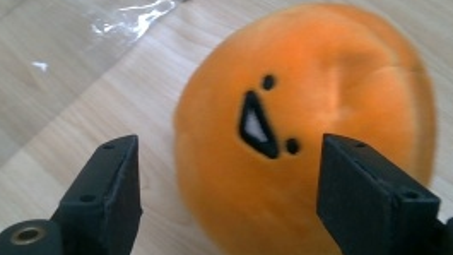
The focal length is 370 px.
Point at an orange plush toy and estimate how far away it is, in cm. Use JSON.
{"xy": [315, 72], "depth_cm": 13.4}
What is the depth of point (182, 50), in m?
0.29
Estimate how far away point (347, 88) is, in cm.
13.1
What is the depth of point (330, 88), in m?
0.13
